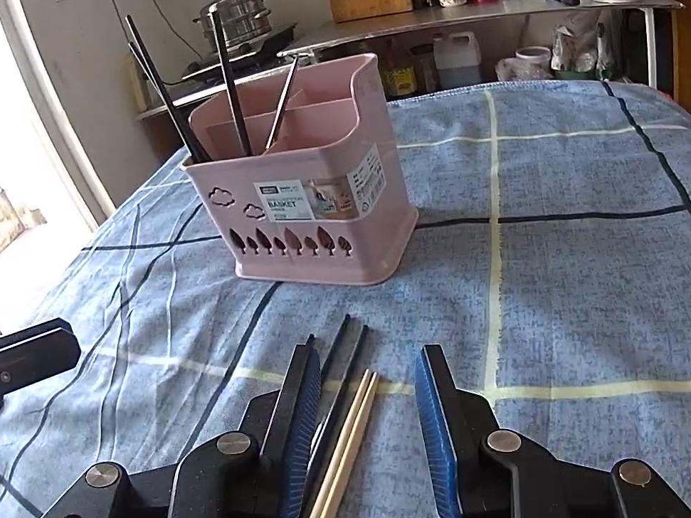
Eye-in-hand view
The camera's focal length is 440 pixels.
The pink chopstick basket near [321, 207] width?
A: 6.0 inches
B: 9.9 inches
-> A
